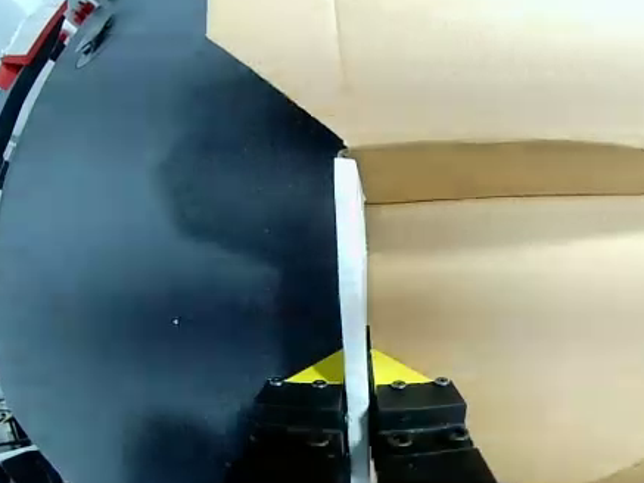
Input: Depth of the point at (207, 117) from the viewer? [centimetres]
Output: 15.2 centimetres
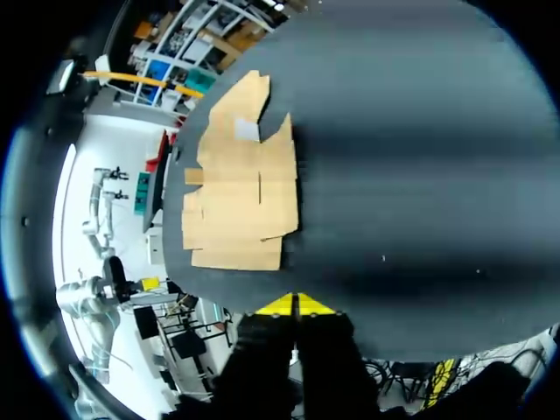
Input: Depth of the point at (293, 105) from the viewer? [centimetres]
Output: 21.3 centimetres
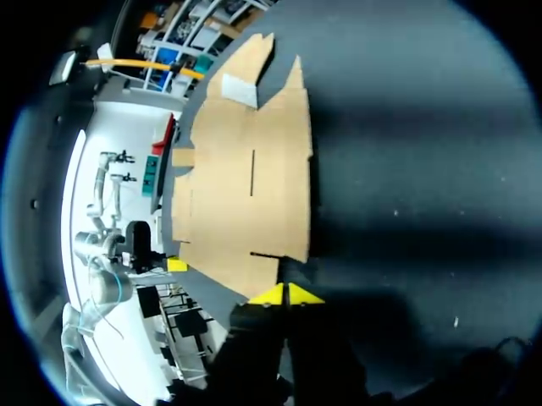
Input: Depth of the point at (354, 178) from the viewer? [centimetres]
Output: 8.9 centimetres
